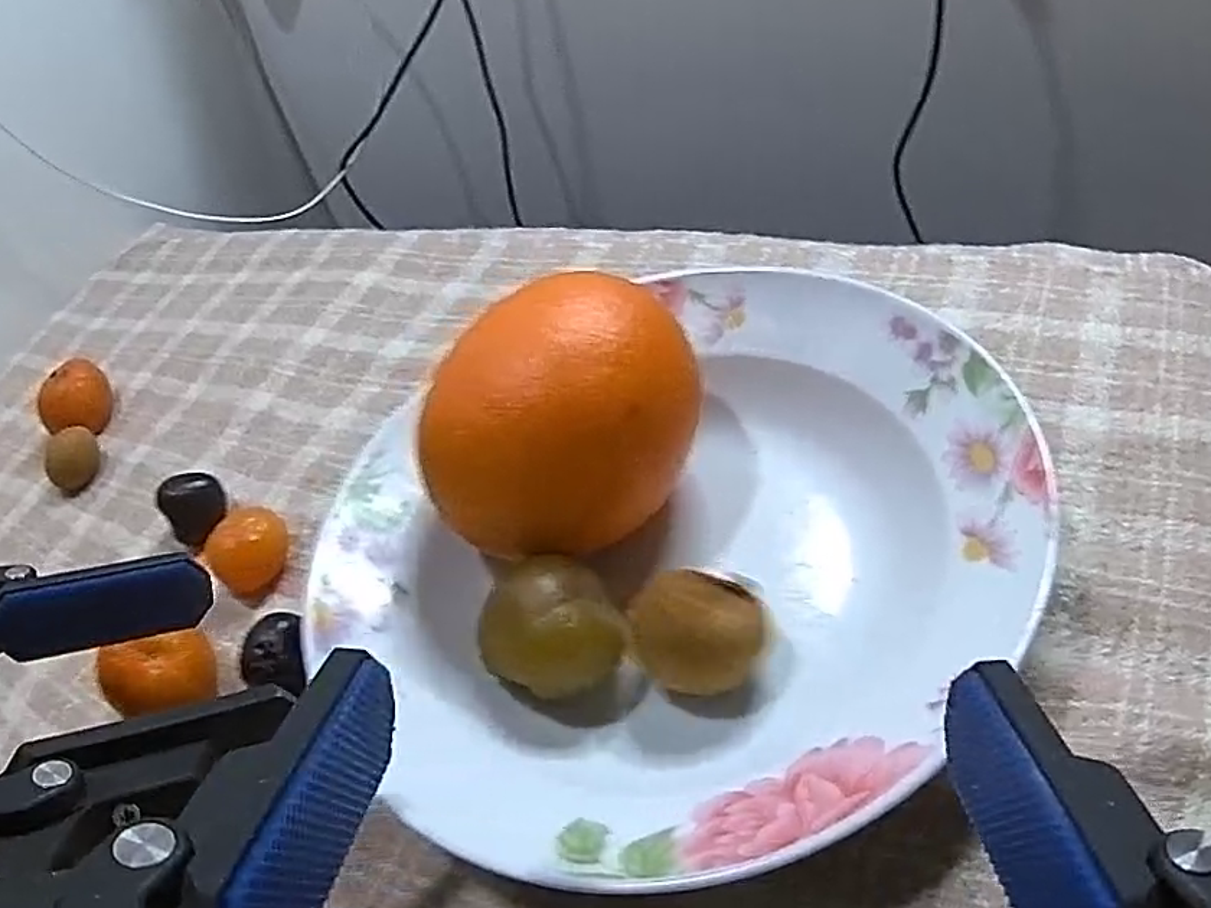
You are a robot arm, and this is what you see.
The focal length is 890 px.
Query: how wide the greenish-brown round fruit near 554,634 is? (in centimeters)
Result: about 3.3 centimeters
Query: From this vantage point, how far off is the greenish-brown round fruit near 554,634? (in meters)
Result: about 0.186 meters
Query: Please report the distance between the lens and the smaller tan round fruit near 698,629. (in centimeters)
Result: about 18.1 centimeters
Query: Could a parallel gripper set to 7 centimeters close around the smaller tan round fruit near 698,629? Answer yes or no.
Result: yes
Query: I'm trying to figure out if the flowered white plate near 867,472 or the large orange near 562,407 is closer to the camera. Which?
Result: the large orange
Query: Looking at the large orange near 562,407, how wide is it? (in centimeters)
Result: about 6.5 centimeters
